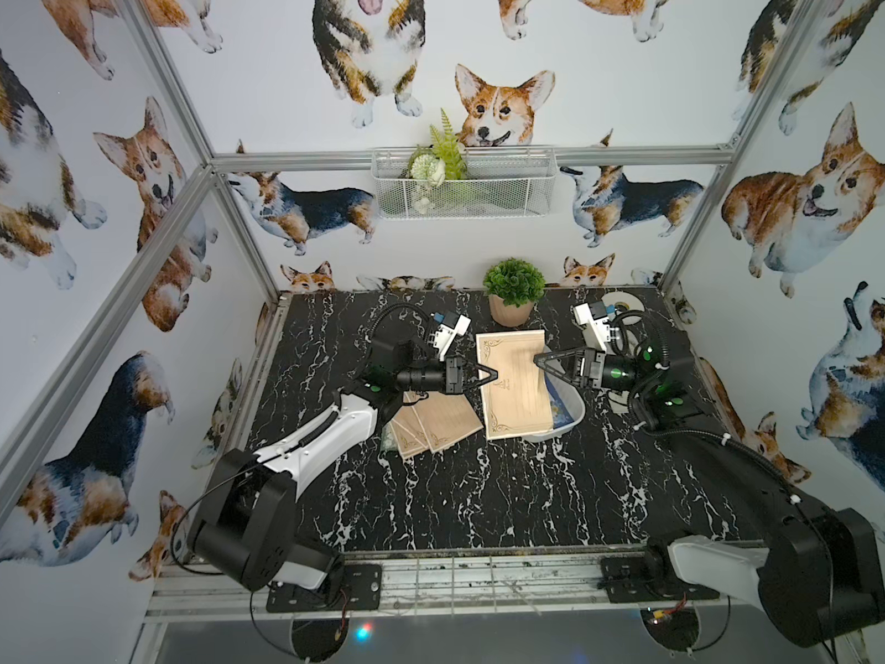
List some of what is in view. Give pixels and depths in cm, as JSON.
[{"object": "artificial fern and flower", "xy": [429, 168], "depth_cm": 83.7}]
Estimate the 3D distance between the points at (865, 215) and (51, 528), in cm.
131.1
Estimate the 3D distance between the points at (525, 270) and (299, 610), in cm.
84.2
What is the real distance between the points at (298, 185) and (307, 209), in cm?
6.8
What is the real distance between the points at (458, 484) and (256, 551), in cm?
50.6
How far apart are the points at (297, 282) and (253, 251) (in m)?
0.17
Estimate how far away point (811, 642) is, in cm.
41.0
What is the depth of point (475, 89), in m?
0.86
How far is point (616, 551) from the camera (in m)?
0.80
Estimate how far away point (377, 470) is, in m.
0.90
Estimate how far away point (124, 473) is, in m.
0.69
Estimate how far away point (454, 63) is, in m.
0.82
